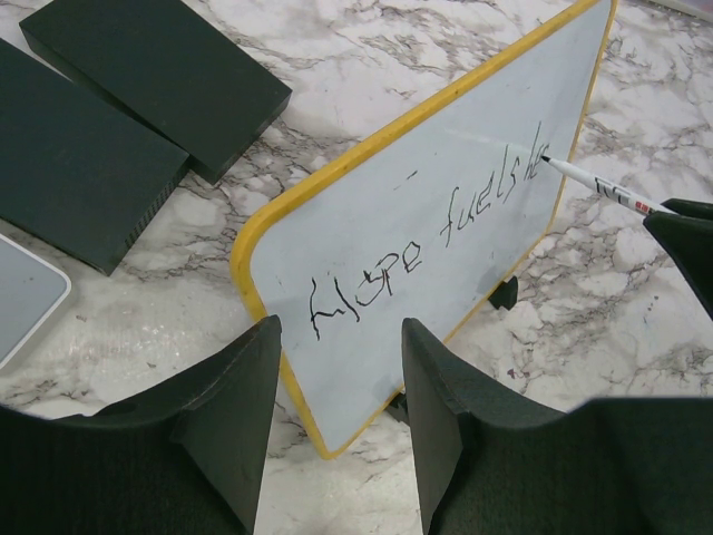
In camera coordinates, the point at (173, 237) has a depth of 0.312 m.
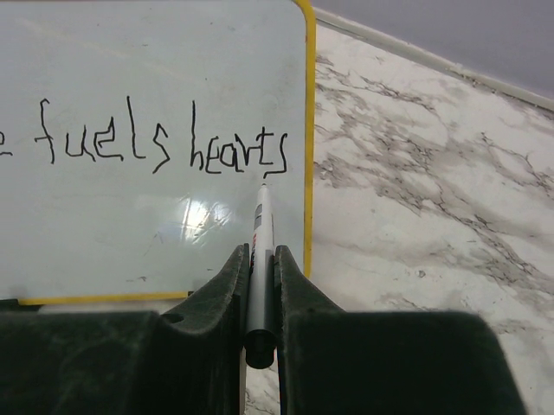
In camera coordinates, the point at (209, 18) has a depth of 0.195 m.
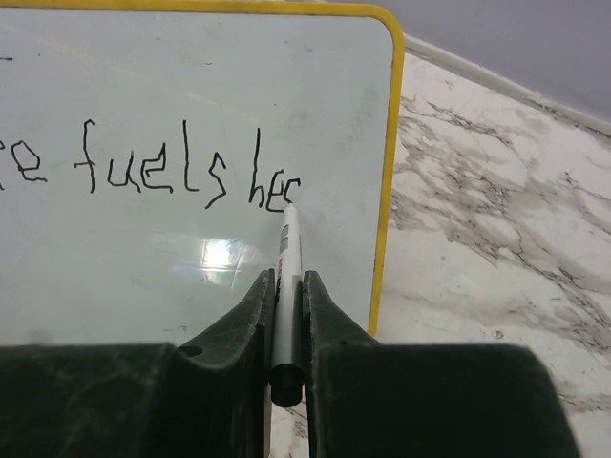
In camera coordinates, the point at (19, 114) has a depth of 0.196 m.
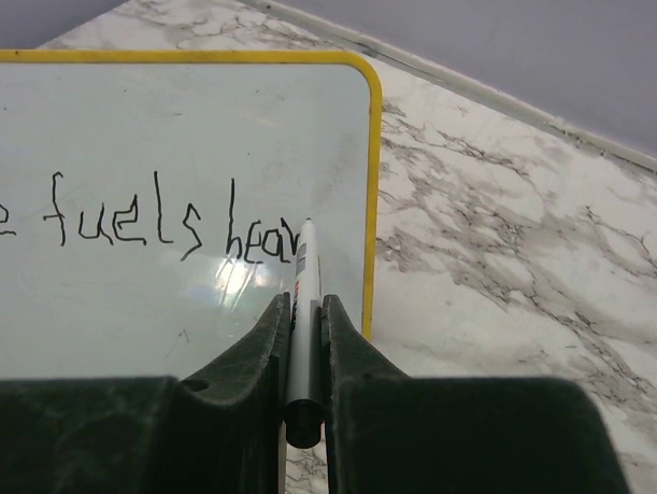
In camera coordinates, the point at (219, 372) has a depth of 0.081 m.
